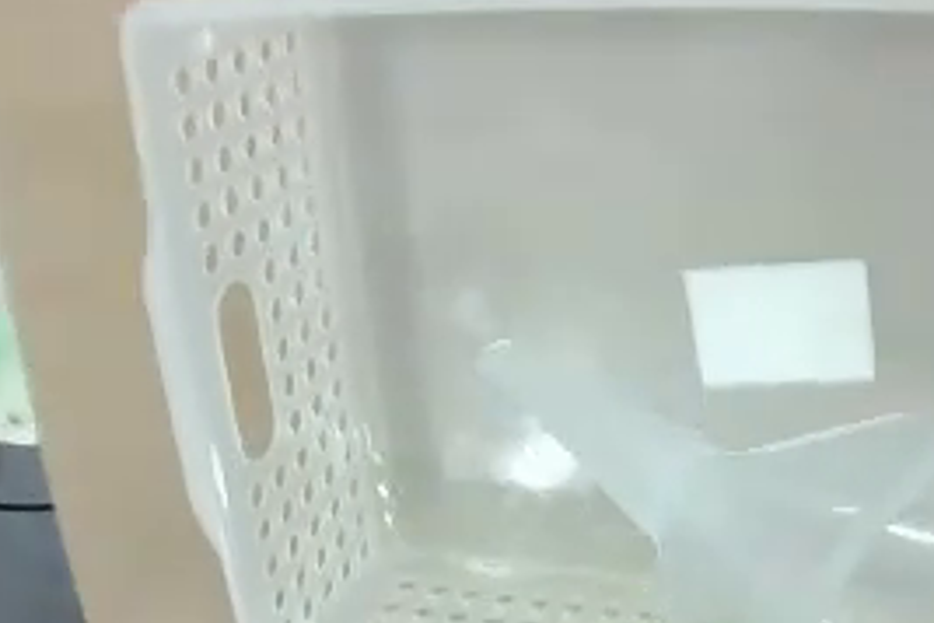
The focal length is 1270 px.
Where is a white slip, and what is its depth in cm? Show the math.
Location: (781, 320)
Endpoints: (693, 329), (867, 320)
Apparent size = √((867 - 693)² + (329 - 320)²) = 174 px
Physical size ≈ 5.0 cm
Depth = focal length × physical size / apparent size = 1270 × 5.0 / 174 = 36.5 cm
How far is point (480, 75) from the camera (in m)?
0.34
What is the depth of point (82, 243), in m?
0.41
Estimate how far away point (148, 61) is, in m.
0.29
